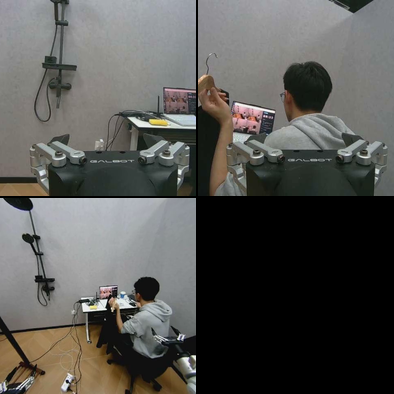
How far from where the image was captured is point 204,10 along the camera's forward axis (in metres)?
1.274

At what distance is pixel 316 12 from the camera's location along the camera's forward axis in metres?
1.568

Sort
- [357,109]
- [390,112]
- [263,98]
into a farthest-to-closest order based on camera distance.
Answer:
[263,98]
[357,109]
[390,112]

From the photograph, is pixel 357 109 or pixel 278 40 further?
pixel 278 40

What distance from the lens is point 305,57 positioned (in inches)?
61.44

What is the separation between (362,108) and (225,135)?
1.049 metres

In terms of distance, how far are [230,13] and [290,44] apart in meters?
0.557

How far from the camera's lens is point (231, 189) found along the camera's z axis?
1.392 ft

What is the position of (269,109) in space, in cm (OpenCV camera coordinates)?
(-22.0, 9.6, 132.5)

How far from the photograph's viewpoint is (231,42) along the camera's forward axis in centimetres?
134.9

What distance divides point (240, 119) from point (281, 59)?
66.0 centimetres

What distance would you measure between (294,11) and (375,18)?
2.362 ft

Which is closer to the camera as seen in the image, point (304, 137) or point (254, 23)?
point (304, 137)

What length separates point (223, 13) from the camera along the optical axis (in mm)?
1318

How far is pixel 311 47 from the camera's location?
157.2cm

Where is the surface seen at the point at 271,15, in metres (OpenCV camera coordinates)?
(-0.218, -0.748, 1.438)

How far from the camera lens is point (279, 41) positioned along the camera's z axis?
1.475 metres

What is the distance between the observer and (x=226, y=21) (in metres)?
1.328

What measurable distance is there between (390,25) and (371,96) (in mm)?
543

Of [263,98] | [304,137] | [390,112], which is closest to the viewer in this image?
[304,137]

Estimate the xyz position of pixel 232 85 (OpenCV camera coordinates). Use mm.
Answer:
(-541, -107, 1374)

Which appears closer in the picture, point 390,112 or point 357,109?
point 390,112

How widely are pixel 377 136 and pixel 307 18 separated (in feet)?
4.002
